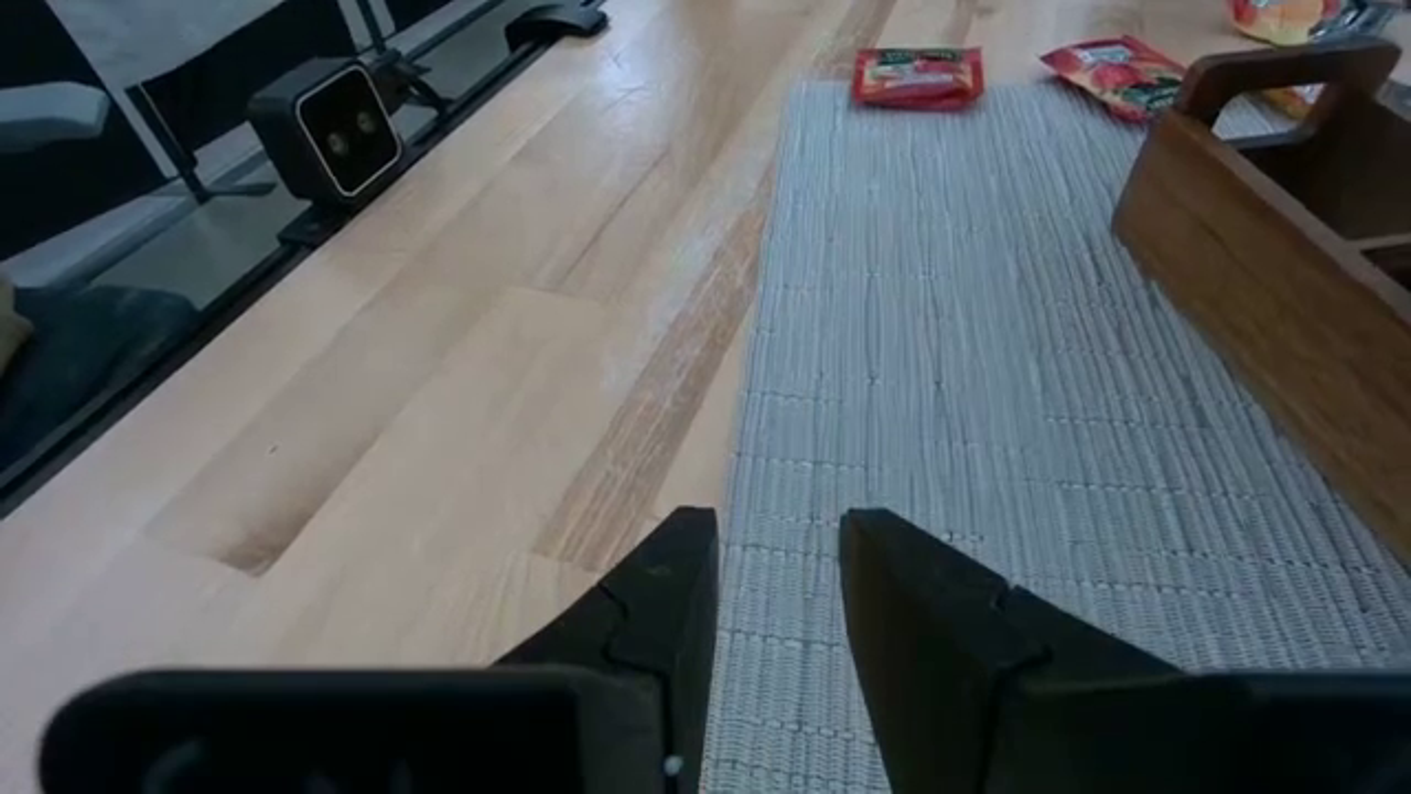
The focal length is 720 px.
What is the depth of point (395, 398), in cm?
24.3
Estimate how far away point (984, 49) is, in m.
0.393
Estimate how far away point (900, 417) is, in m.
0.226
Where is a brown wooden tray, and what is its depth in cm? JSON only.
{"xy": [1262, 221], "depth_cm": 21.2}
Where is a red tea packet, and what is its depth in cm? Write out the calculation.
Position in the image: (905, 78)
Edge pixels: (854, 79), (982, 79)
Apparent span = 982 - 854 = 128 px
Actual span ≈ 6.3 cm
Depth = focal length × actual span / apparent span = 720 × 6.3 / 128 = 35.4 cm
